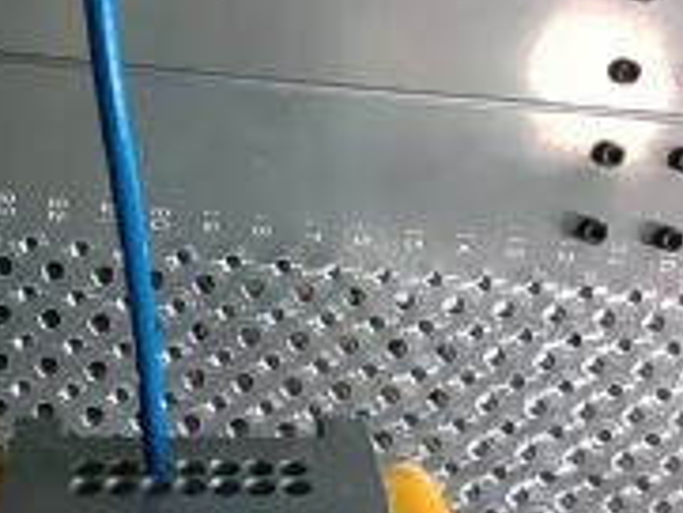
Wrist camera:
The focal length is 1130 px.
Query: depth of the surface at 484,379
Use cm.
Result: 47.3
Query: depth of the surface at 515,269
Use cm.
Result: 46.3
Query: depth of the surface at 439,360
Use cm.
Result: 46.8
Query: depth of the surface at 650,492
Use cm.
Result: 49.7
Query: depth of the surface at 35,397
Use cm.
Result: 44.7
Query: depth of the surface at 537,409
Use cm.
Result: 48.2
